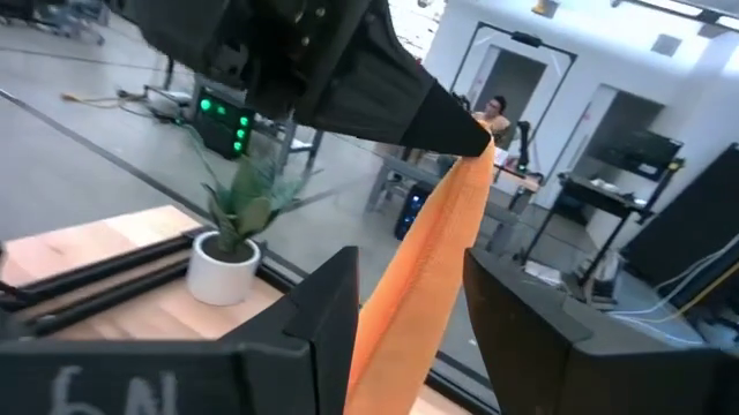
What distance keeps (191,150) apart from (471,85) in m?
3.06

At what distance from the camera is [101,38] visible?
444.8 centimetres

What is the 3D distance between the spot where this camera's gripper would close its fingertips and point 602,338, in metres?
0.06

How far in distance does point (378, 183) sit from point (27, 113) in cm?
255.6

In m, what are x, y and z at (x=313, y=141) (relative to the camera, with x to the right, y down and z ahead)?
(-0.562, -0.642, 3.629)

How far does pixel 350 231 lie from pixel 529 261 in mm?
1592

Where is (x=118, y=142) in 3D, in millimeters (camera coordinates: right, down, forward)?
(-1754, -454, 2586)

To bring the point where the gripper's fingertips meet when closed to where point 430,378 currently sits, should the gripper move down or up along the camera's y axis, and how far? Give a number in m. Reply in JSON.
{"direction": "down", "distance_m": 0.242}

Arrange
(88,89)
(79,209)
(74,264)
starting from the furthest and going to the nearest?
(88,89) > (79,209) > (74,264)

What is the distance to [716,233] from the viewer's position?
3705 mm

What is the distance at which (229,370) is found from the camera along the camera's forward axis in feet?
0.14

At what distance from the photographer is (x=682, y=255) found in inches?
152.01

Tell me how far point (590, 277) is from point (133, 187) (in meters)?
3.49

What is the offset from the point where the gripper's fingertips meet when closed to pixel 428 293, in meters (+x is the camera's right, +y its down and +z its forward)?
(0.014, 0.018, 0.054)

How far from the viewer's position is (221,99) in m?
3.03

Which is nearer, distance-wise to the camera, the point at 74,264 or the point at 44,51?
the point at 74,264

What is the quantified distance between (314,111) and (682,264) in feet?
16.25

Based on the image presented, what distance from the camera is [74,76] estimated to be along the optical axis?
3.39 meters

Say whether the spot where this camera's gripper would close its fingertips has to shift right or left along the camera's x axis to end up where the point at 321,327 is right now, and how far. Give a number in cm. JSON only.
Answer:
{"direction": "left", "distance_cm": 2.0}

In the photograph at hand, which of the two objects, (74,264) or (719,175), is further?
(719,175)

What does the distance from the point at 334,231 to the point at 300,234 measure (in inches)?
11.00

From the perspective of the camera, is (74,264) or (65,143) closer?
(74,264)

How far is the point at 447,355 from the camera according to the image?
195.4 centimetres

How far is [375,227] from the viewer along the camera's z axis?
297.5cm

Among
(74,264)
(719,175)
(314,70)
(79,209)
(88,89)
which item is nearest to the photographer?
(314,70)

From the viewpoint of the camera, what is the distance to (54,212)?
174.5 centimetres

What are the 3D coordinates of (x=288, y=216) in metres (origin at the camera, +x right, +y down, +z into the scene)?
(-0.584, 0.057, 2.632)
